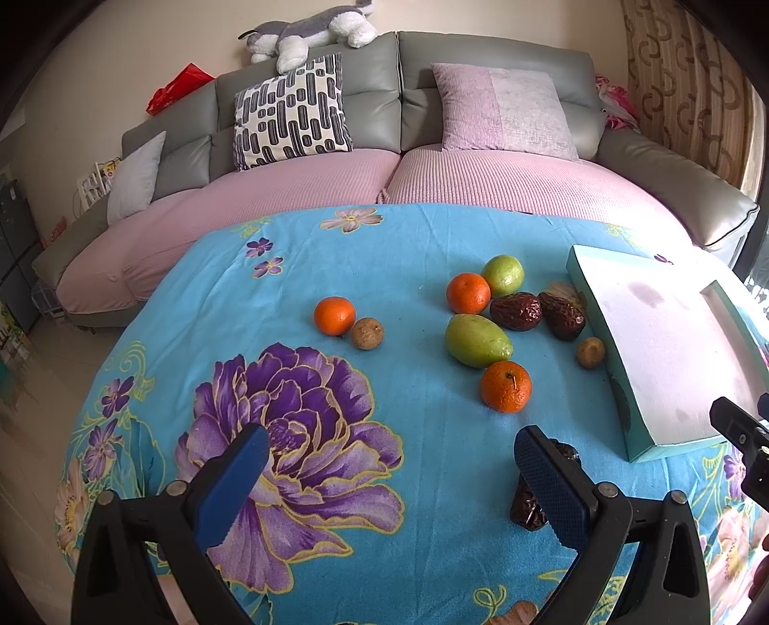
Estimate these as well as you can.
toward the small brown fruit at <366, 332>, the camera-relative depth direction for the cloth at <375, 513>: farther
The small brown fruit at <366, 332> is the target; the vertical direction the cloth at <375, 513> needs to travel in the image is up.
